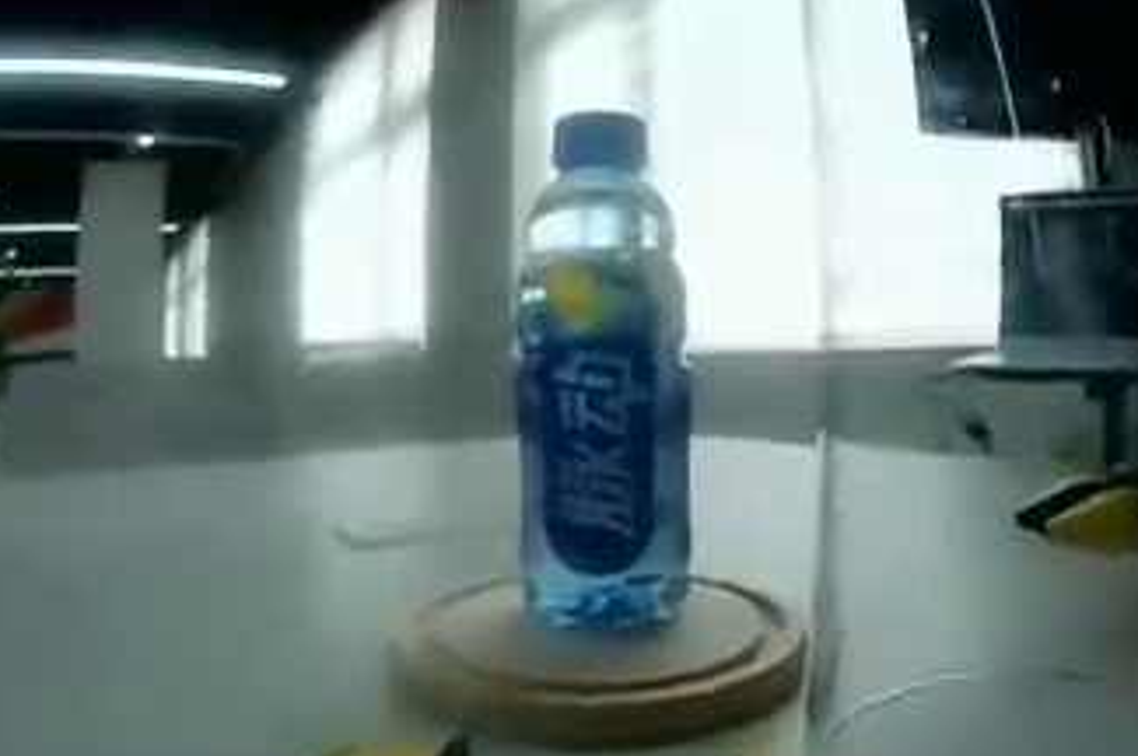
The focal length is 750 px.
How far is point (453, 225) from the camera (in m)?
2.623
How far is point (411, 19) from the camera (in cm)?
281.3
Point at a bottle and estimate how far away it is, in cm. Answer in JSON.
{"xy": [597, 285], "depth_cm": 27.7}
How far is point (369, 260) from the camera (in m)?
3.109
